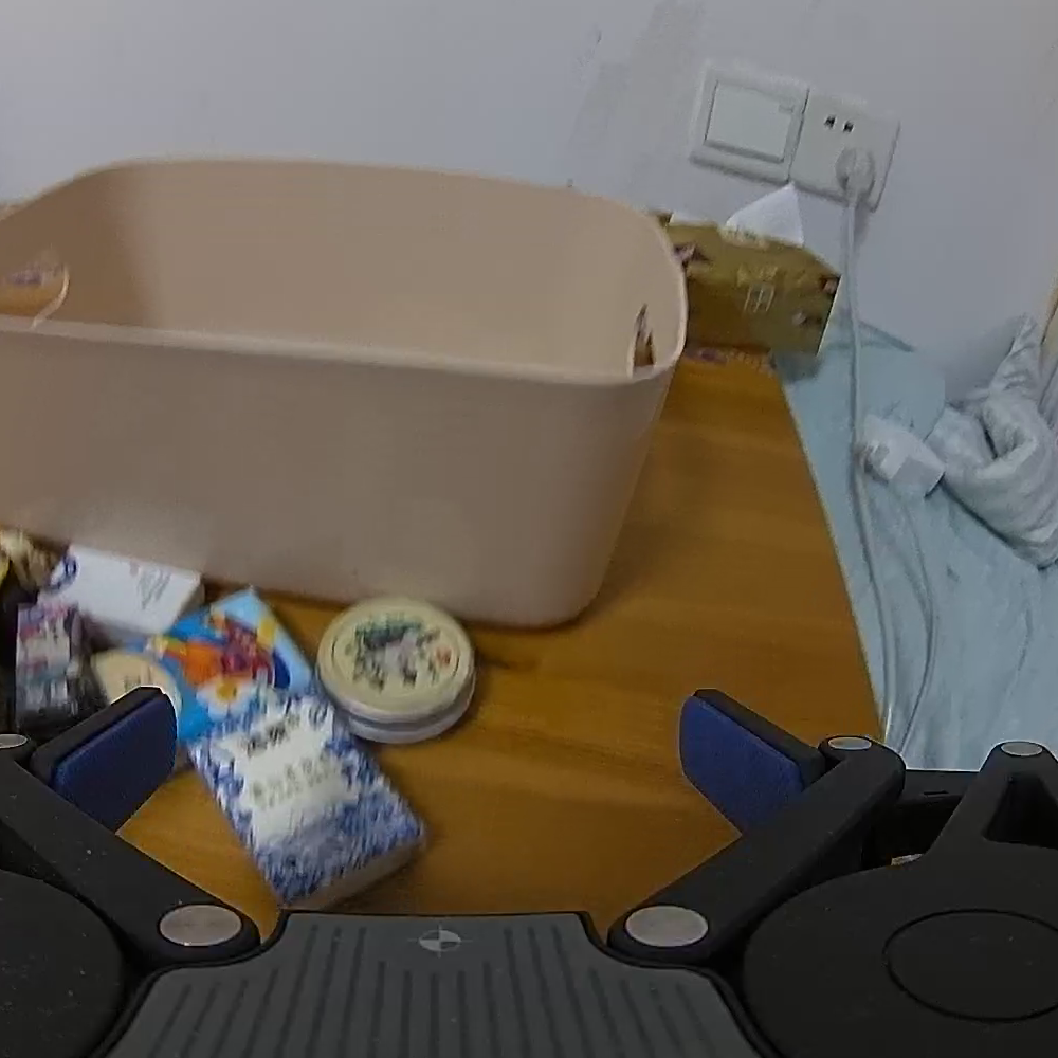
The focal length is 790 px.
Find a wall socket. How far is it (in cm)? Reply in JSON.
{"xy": [850, 139], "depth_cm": 54.1}
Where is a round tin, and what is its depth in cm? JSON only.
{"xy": [396, 658], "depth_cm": 26.1}
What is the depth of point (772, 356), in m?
0.523
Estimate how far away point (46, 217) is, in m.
0.343
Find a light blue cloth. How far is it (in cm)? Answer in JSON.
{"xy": [973, 529], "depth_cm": 47.8}
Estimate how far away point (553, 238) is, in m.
0.380
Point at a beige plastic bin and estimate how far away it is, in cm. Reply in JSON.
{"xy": [297, 425], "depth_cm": 23.3}
